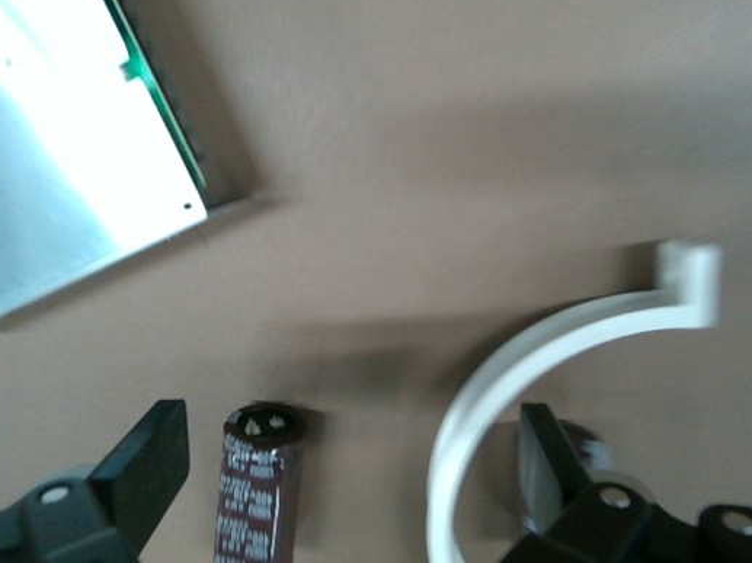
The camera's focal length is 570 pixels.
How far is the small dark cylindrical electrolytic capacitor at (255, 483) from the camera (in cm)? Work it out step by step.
Real size: about 2.7 cm
Edge pixels: (221, 480), (296, 487)
Size in pixels = sqrt((296 - 221)^2 + (487 - 480)^2) = 75 px
Distance = focal length * real size / size in pixels = 570 * 2.7 / 75 = 20.5 cm
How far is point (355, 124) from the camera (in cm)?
20.1
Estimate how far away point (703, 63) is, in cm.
18.8
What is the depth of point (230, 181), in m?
0.207
